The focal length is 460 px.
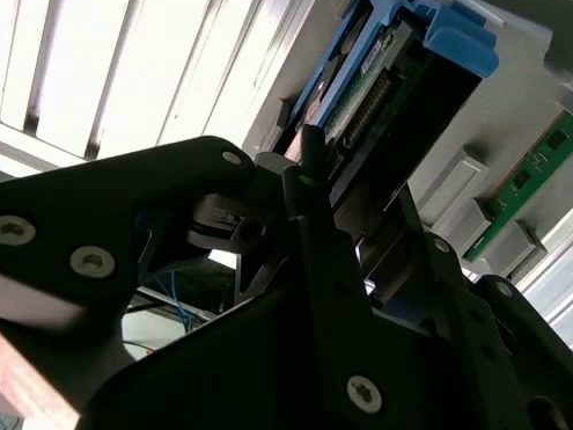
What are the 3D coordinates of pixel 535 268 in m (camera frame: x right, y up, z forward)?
(0.181, -0.039, 0.323)

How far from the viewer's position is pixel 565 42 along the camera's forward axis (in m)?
0.118

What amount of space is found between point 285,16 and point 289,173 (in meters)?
0.165

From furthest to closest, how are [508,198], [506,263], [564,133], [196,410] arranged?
[506,263] > [508,198] > [564,133] > [196,410]

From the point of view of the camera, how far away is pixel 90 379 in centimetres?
6.8

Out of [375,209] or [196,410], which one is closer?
[196,410]

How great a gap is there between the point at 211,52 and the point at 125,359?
224 millimetres

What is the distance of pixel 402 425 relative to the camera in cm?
7.0

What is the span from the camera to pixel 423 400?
76mm

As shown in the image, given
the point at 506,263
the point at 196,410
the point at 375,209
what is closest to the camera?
the point at 196,410

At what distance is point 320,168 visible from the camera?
125mm

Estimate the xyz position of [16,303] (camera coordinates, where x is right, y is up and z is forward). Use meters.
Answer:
(-0.038, -0.013, 0.067)

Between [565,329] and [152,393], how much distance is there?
0.383m

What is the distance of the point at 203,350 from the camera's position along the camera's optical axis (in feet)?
0.232

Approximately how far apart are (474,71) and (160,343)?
4.626 feet

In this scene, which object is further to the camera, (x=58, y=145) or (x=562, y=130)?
(x=58, y=145)

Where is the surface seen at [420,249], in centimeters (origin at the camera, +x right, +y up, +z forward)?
(3.5, -0.9, 11.8)

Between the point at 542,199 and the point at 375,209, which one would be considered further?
the point at 542,199

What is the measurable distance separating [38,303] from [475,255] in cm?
26.4

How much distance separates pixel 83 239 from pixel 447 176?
24.0 cm

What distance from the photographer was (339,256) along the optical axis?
0.092 m

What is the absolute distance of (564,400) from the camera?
0.310 feet

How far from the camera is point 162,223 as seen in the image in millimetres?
99
